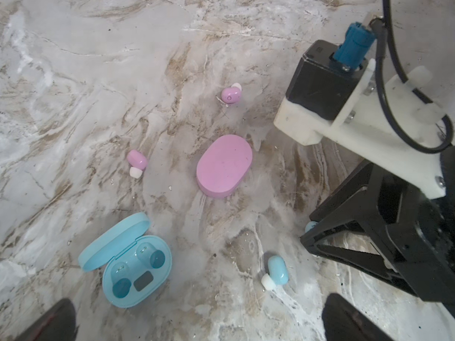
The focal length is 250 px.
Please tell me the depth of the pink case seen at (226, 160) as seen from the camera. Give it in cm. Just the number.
22.7
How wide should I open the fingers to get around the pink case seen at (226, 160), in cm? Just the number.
4.1
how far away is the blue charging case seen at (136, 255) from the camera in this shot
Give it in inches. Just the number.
8.2
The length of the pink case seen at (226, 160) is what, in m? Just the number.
0.061
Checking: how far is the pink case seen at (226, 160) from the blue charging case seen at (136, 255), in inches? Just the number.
4.3
